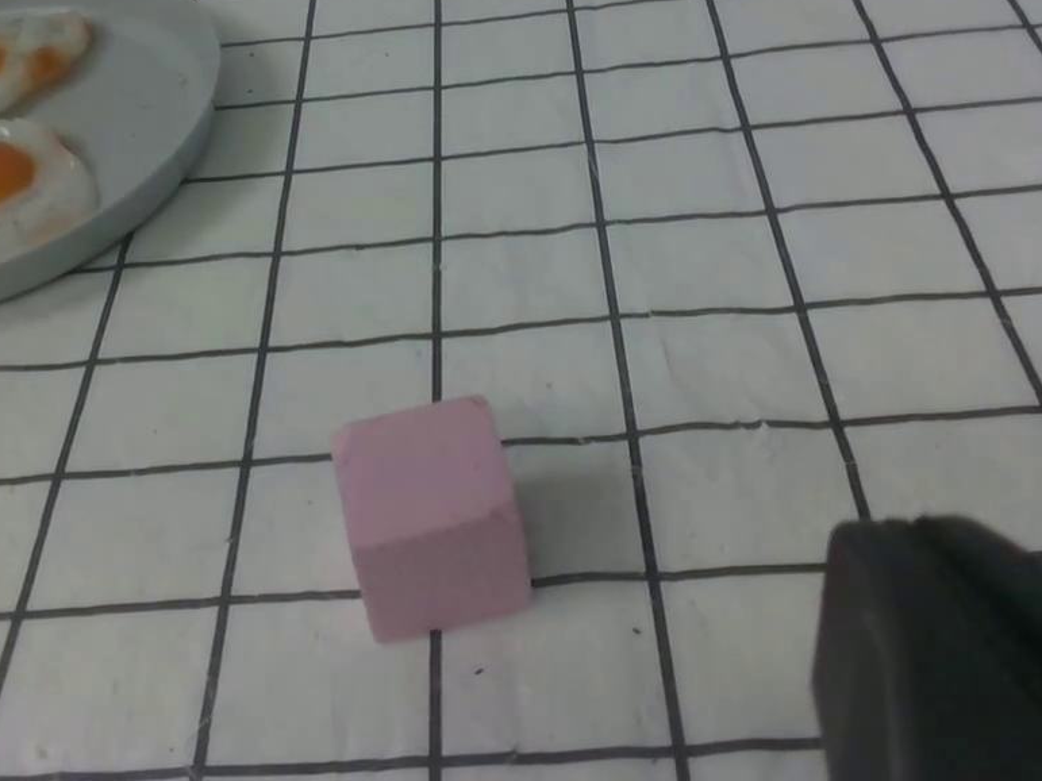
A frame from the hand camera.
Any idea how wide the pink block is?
approx. 3.4 centimetres

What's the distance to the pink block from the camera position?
approx. 24.3 centimetres

